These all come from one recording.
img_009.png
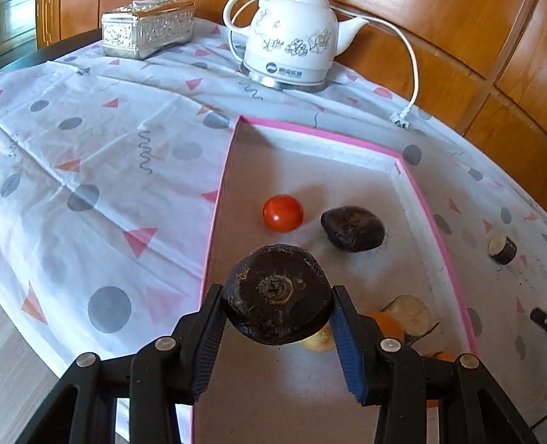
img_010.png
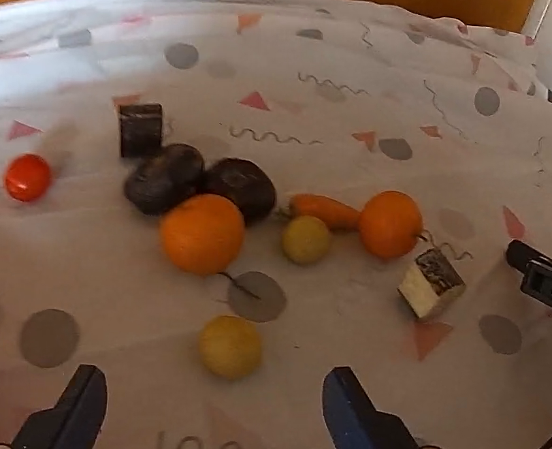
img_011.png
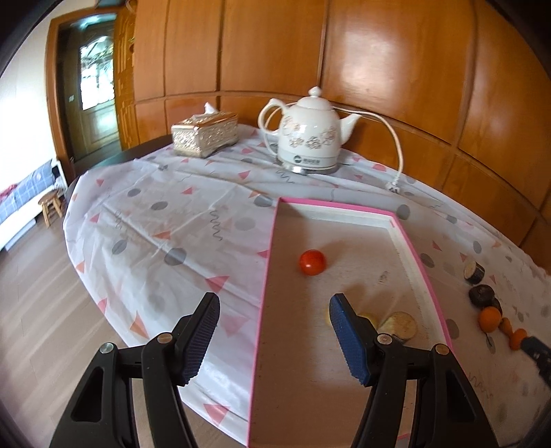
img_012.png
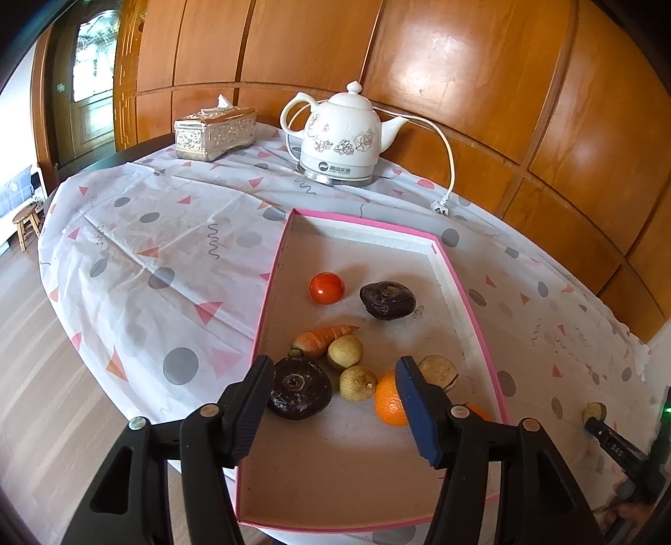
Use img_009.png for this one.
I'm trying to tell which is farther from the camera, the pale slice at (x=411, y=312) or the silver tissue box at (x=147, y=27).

The silver tissue box.

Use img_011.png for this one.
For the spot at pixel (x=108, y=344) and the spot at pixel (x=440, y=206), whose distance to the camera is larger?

The spot at pixel (x=440, y=206).

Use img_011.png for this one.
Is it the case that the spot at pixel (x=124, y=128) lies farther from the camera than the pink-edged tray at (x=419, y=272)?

Yes.

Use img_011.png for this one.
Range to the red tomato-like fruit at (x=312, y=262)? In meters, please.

0.220 meters.

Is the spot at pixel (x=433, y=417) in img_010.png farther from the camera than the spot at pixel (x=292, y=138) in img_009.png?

No.

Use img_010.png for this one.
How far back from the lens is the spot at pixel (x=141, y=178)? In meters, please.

0.218 meters.

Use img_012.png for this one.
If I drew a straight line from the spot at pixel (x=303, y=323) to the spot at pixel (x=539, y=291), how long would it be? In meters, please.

0.425 meters.

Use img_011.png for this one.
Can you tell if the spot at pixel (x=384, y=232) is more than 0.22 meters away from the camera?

Yes.

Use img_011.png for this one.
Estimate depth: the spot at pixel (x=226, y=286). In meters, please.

0.216 meters.

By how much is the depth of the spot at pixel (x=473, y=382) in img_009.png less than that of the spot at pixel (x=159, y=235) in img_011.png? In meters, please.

0.217 meters.

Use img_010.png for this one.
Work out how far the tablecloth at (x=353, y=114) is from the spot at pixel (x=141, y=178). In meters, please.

0.206 meters.

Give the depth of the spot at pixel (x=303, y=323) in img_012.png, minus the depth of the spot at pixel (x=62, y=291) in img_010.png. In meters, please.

0.030 meters.

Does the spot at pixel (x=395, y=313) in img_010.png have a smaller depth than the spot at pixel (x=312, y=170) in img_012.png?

Yes.

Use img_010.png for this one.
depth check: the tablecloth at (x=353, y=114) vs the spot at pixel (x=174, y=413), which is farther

The tablecloth at (x=353, y=114).

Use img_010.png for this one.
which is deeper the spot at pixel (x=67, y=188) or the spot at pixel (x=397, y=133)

The spot at pixel (x=397, y=133).

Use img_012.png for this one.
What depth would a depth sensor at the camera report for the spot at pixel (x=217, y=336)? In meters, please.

0.187 meters.

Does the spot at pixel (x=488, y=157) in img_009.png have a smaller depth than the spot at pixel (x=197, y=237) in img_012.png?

No.

